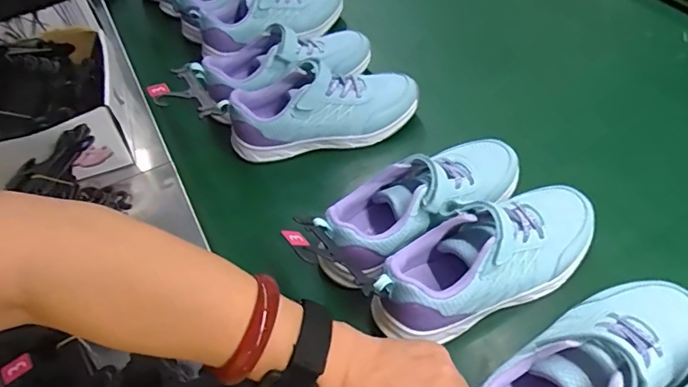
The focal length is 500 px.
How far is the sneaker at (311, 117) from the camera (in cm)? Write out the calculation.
Opposite edges: (230, 120), (419, 90)
True size across the view ≈ 23.9 cm
Size in pixels = sqrt((419 - 230)^2 + (120 - 90)^2) = 191 px
Distance = focal length * true size / size in pixels = 500 * 23.9 / 191 = 62.6 cm
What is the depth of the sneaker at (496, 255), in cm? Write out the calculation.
Opposite edges: (371, 313), (593, 208)
True size across the view ≈ 22.7 cm
Size in pixels = sqrt((593 - 371)^2 + (313 - 208)^2) = 246 px
Distance = focal length * true size / size in pixels = 500 * 22.7 / 246 = 46.1 cm
